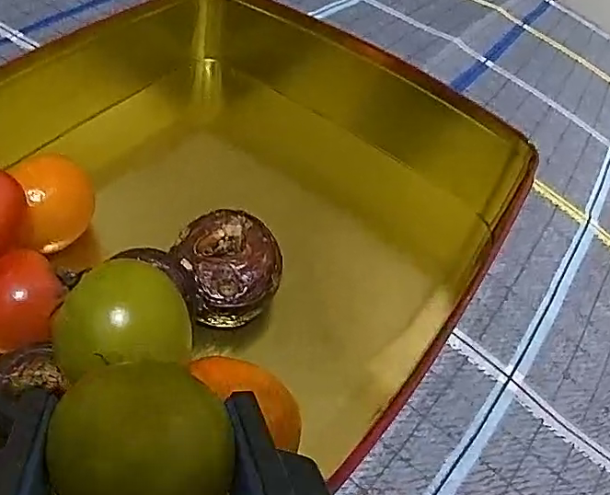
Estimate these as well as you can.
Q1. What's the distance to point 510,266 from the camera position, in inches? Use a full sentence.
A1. Seen from the camera, point 510,266 lies at a depth of 9.4in.

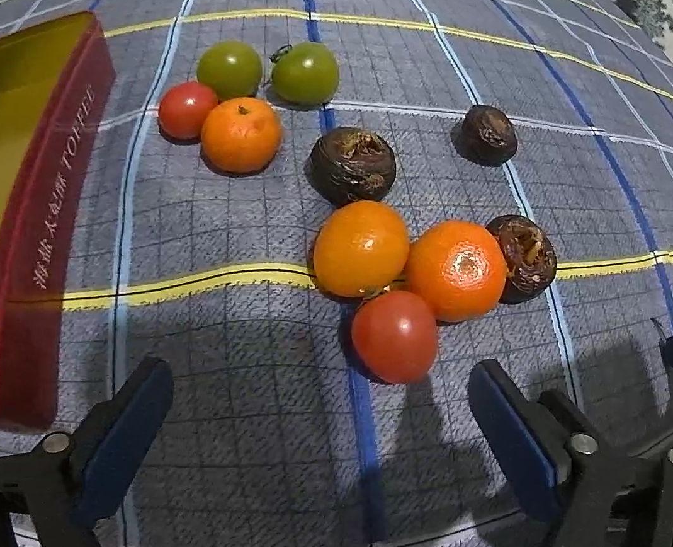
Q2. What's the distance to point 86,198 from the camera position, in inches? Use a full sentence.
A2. Seen from the camera, point 86,198 lies at a depth of 6.4in.

